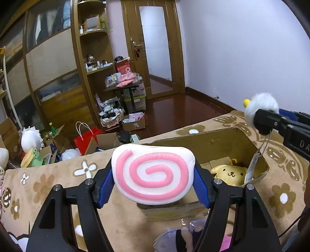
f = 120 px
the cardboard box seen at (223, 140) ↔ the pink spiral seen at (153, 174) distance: 24.0cm
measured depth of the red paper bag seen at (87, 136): 79.4cm
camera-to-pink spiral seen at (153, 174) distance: 9.1cm
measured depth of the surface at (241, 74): 94.9cm
